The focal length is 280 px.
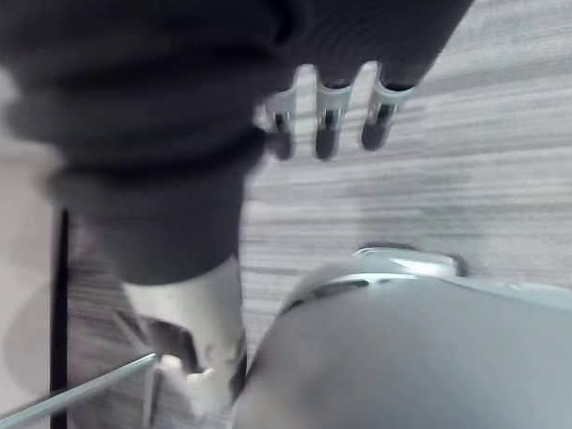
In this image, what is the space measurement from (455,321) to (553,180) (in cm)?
51.9

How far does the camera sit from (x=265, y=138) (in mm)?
63

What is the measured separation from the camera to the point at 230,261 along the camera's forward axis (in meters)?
0.07

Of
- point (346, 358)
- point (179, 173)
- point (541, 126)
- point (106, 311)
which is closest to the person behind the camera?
point (179, 173)

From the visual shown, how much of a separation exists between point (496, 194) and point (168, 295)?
0.56 meters

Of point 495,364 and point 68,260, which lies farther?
point 68,260

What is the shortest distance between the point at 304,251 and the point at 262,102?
22.40 inches

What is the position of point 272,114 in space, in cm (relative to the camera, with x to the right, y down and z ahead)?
(-0.7, -5.1, 14.8)

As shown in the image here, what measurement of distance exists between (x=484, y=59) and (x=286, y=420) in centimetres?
64.1

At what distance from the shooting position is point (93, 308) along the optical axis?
0.88m

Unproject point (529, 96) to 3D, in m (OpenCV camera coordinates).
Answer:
(0.400, -0.194, 0.472)

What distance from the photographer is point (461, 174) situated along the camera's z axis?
501mm

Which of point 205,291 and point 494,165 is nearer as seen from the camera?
point 205,291

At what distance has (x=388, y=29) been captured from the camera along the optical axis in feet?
0.21

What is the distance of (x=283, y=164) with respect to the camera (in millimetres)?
672

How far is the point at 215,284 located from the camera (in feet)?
0.21

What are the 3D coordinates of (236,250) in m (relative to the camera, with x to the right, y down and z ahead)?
(-0.012, 0.009, 0.070)

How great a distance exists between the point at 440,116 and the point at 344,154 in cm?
18.4

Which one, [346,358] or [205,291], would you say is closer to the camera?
[205,291]

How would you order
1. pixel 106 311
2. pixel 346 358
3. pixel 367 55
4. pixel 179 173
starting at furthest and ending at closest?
pixel 106 311
pixel 346 358
pixel 367 55
pixel 179 173

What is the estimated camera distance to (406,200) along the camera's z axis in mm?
536

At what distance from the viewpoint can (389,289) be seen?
4.09 inches

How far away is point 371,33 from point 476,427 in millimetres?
115
